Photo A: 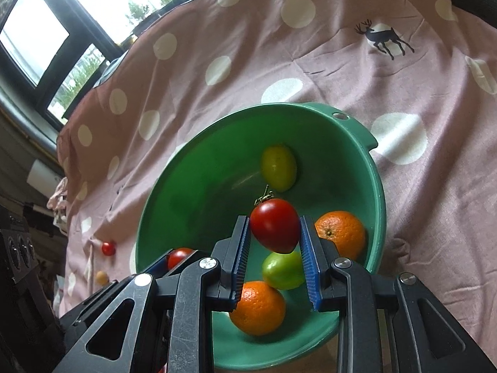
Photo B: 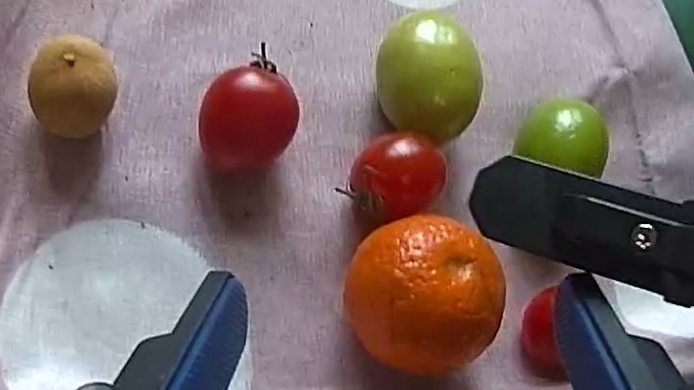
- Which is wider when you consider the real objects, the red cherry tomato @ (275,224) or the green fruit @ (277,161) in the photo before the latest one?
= green fruit
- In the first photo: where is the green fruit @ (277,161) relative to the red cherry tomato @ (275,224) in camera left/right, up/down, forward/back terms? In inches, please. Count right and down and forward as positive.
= 0.1, -1.3, 3.9
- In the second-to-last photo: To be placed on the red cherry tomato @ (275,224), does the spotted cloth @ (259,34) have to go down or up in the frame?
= down
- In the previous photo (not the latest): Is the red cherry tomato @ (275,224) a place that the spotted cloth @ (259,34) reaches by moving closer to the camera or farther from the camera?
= closer
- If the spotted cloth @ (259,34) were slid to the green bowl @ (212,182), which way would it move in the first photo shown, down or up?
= down
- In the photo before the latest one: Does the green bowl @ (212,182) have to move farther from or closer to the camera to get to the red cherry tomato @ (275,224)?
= closer
